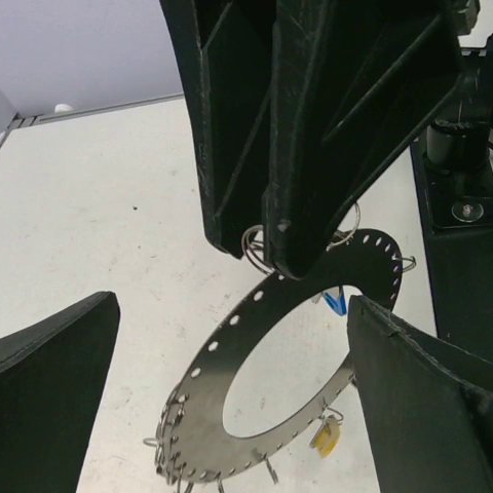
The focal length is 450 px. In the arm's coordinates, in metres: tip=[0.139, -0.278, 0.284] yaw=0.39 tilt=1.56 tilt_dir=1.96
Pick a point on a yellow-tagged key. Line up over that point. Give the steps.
Yellow-tagged key: at (323, 437)
Spot straight below the gripper: (237, 315)
Offset right in the picture ≈ -0.001 m
Offset up in the picture ≈ 0.026 m (measured parallel to the ground, though from here the point appears below the landing spot)
Picture right, in the arm's axes = (cos(yaw), sin(yaw)) = (cos(0.39), sin(0.39)) = (0.925, 0.380)
Picture up, in the arm's axes = (-sin(yaw), cos(yaw)) = (-0.380, 0.925)
Move = offset right * picture right + offset up * picture up = -0.001 * (0.925, 0.380) + 0.026 * (-0.380, 0.925) = (-0.011, 0.024) m
Goal = tip + move = (0.139, -0.278) + (-0.011, 0.024) = (0.128, -0.254) m
Length of the move = sqrt((-0.011)^2 + 0.024^2) = 0.026 m
Lined up already (within 0.02 m)? 0.026 >= 0.02, so no
